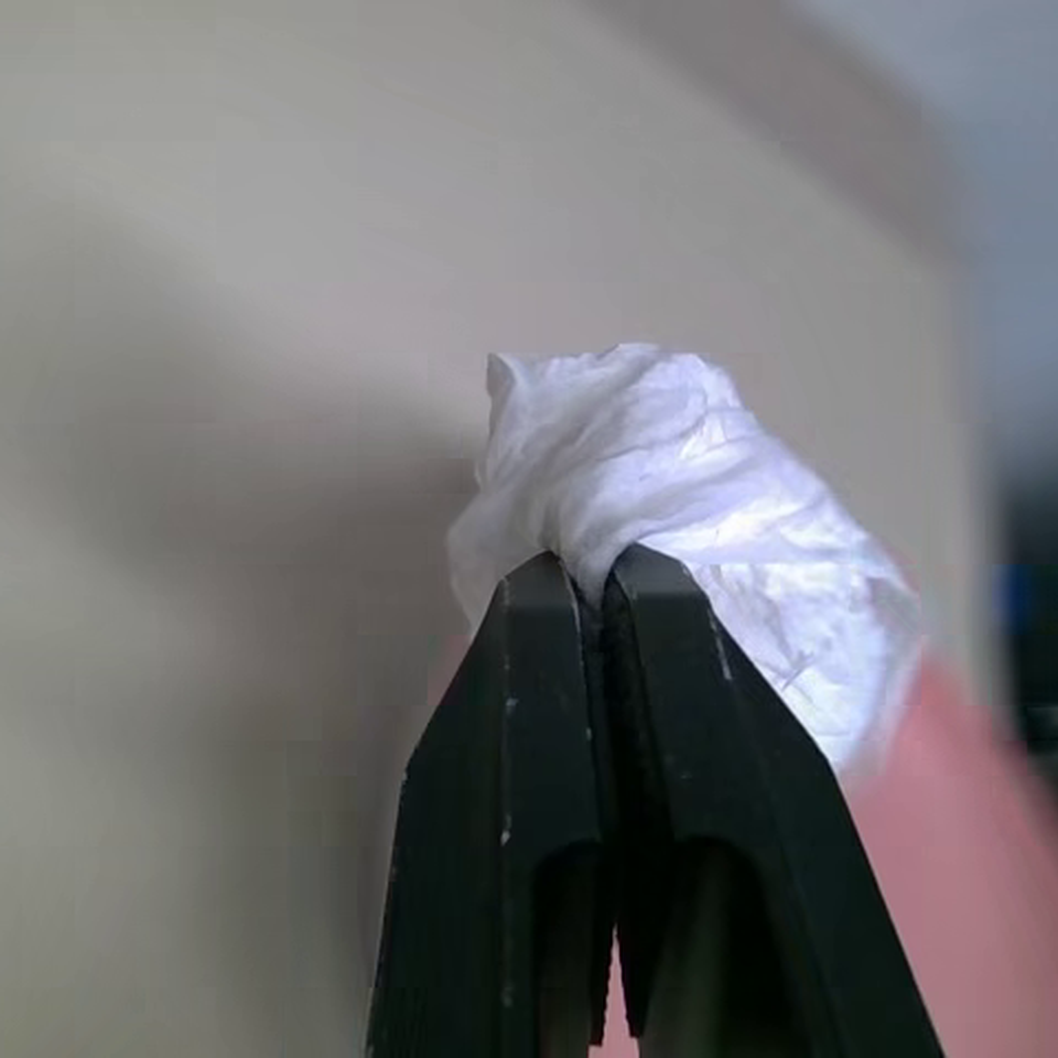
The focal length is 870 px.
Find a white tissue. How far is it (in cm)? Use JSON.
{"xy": [627, 446], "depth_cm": 10.8}
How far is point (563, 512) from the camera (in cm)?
10.0
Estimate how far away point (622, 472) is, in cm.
10.3
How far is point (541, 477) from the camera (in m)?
0.110
